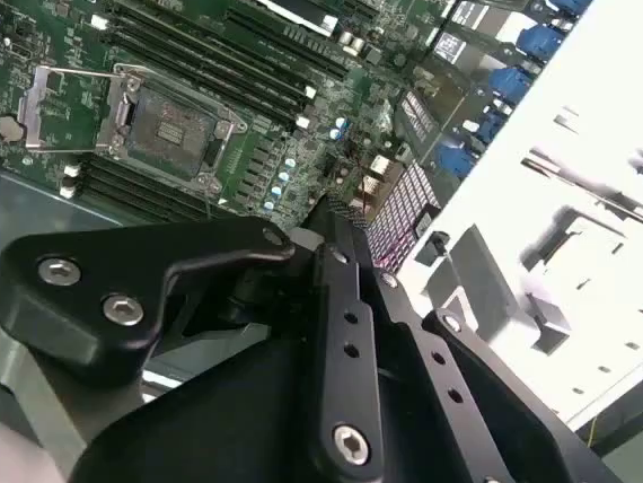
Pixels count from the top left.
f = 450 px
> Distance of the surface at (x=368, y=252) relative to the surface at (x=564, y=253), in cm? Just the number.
31.5
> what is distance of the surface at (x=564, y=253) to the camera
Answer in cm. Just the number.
39.1
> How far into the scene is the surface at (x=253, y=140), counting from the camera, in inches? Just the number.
13.5
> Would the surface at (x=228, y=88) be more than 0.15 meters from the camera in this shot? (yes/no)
yes
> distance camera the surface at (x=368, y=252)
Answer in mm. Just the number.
144
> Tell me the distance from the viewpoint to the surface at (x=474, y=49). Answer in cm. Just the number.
23.9
